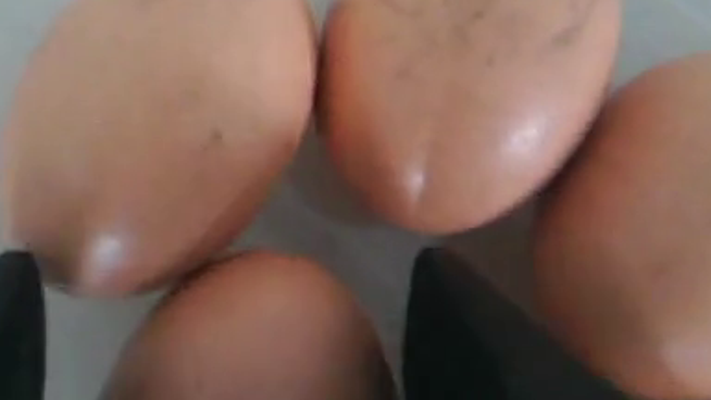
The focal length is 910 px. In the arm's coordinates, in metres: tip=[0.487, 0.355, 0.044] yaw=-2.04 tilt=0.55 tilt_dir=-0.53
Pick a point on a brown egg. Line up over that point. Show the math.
Brown egg: pixel (473, 30)
Spot straight below the gripper: (230, 314)
Offset right in the image ≈ 0.032 m
Offset up in the image ≈ 0.039 m
Image right, in the arm's axes = (cos(yaw), sin(yaw)) = (cos(-2.04), sin(-2.04)) = (-0.452, -0.892)
Image up, in the arm's axes = (-sin(yaw), cos(yaw)) = (0.892, -0.452)
Move = offset right × image right + offset up × image up = 0.032 × (-0.452, -0.892) + 0.039 × (0.892, -0.452) = (0.020, -0.046) m
New position = tip + move = (0.487, 0.355) + (0.020, -0.046) = (0.507, 0.309) m
Length of the move = √(0.020² + (-0.046)²) = 0.050 m
Lined up before the move (within 0.02 m)? 0.050 ≥ 0.02, so no
